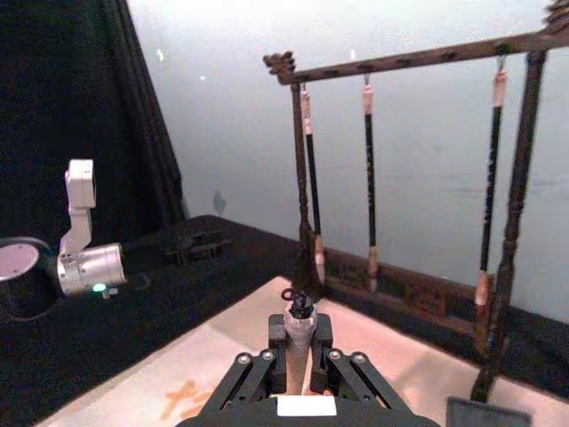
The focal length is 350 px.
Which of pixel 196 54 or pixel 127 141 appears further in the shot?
pixel 127 141

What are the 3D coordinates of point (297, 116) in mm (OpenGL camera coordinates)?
(19, 123, -443)

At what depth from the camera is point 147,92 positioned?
39.77 inches

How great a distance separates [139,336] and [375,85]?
1.738 ft

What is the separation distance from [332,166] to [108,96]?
0.696 m

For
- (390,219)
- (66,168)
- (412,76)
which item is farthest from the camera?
(66,168)

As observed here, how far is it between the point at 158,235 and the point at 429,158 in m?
0.716

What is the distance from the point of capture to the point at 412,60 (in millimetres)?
325

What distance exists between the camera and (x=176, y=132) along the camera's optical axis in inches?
40.28

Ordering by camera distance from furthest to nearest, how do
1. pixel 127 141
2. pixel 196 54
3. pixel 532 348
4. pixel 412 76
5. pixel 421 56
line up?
pixel 127 141, pixel 196 54, pixel 412 76, pixel 532 348, pixel 421 56

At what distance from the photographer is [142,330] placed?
0.553 m

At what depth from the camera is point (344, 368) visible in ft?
0.425

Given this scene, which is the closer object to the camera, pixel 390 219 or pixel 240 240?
pixel 390 219

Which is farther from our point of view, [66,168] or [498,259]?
[66,168]

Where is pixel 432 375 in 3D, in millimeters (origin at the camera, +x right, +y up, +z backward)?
(171, -185, -397)

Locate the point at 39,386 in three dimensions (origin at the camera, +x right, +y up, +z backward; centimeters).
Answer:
(-32.4, -23.1, -46.3)

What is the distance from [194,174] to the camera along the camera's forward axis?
103.2 cm

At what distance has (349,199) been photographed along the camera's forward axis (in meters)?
0.643

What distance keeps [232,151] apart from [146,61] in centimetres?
42.0

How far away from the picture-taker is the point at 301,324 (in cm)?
14.5

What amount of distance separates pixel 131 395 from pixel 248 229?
1.676ft

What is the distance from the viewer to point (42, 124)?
0.862 metres

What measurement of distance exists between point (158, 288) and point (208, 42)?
0.543m
